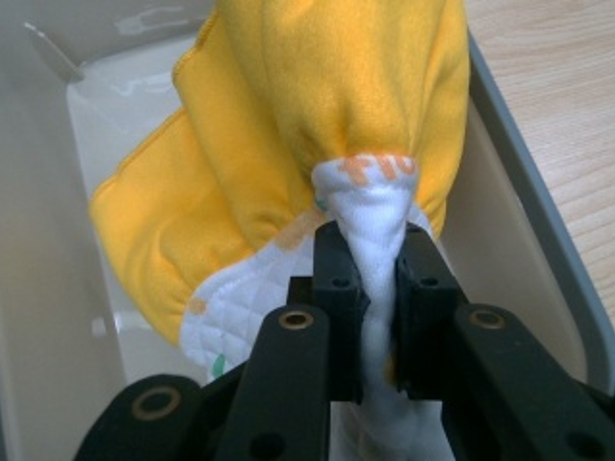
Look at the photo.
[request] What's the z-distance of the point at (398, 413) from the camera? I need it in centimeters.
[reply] around 8.0 cm
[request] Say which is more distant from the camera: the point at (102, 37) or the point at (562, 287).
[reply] the point at (102, 37)
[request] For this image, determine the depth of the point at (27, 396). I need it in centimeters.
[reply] around 14.3 cm
